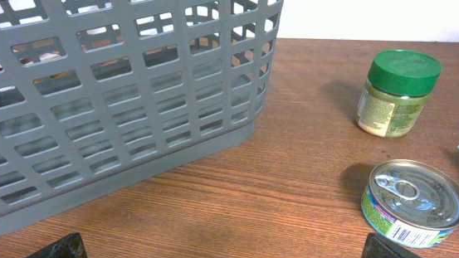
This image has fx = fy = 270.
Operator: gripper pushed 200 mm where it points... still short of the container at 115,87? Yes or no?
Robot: No.
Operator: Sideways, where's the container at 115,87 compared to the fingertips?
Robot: Left: 84 mm.
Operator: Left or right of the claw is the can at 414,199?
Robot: Right.
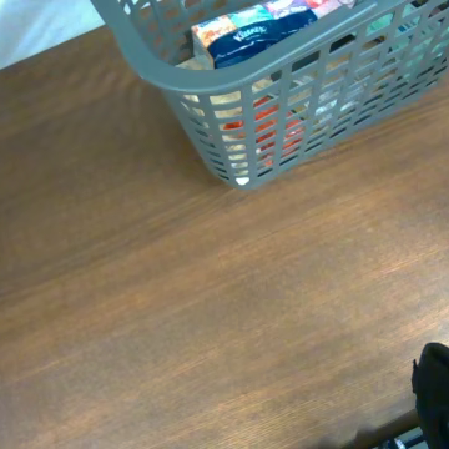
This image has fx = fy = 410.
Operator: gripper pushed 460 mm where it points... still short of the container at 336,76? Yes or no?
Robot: No.
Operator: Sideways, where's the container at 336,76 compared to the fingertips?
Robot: Right: 113 mm.
